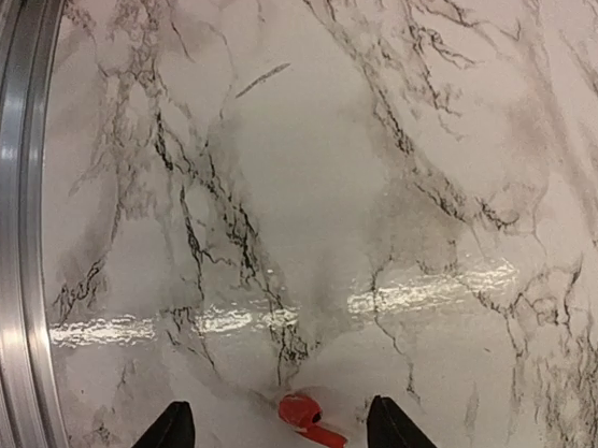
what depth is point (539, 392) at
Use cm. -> 12.7cm.
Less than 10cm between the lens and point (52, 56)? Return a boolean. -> False
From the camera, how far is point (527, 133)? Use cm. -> 14.6cm.
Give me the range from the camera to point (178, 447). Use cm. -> 7.6cm.
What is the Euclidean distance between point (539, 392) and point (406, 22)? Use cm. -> 18.2cm.
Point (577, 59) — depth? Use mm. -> 151mm.
